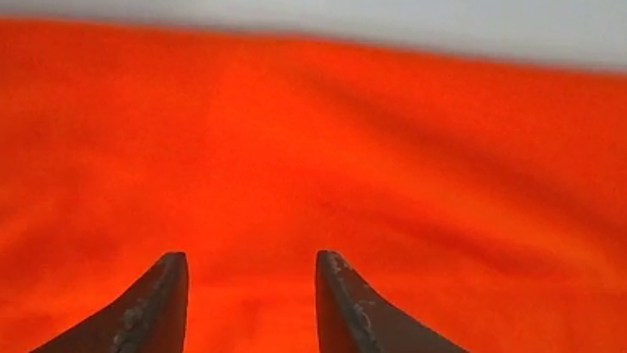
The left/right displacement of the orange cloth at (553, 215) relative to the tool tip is 14.8 cm to the right.
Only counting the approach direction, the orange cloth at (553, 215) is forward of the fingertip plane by 9.2 cm.
